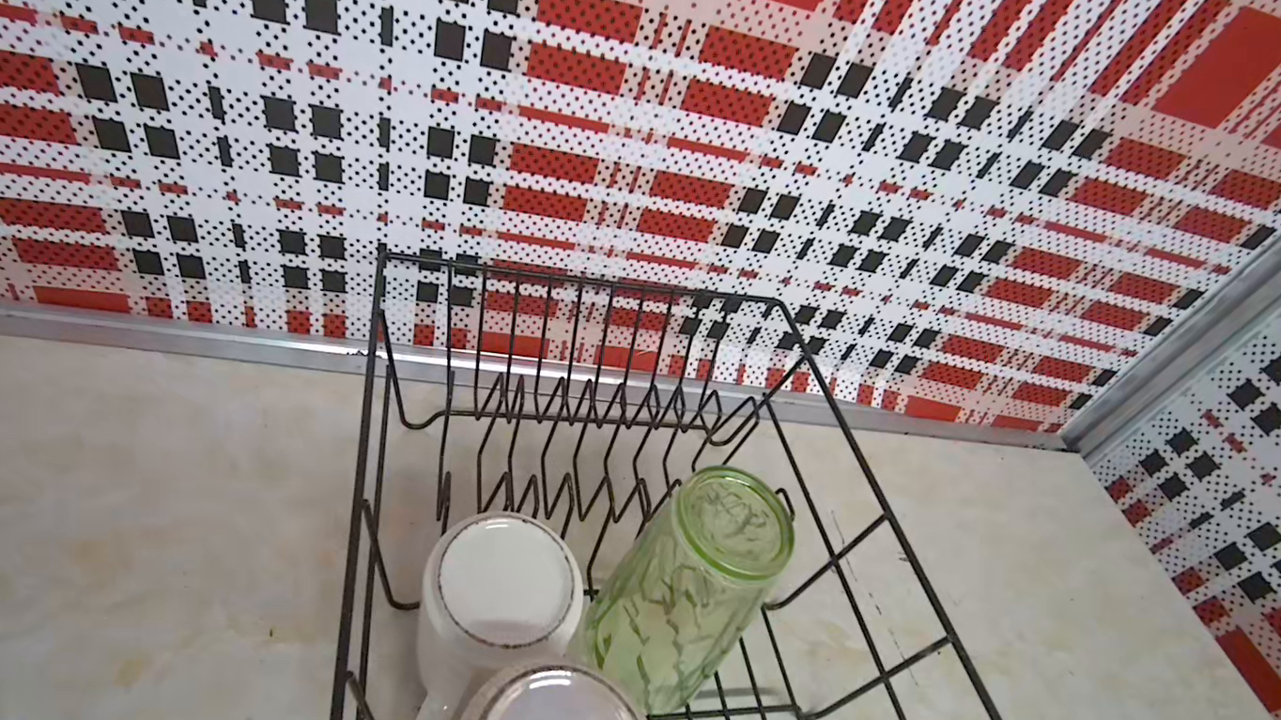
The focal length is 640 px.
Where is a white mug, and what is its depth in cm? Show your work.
Location: (502, 597)
Opposite edges: (417, 628), (566, 647)
Size in pixels = sqrt((566 - 417)^2 + (647 - 628)^2) = 150 px
True size ≈ 7.3 cm
Distance = focal length * true size / size in pixels = 640 * 7.3 / 150 = 31.1 cm
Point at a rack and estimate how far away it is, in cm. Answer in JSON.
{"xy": [559, 456], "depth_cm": 52.7}
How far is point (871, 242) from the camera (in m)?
0.570
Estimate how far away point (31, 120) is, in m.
0.422
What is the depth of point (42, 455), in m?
0.420
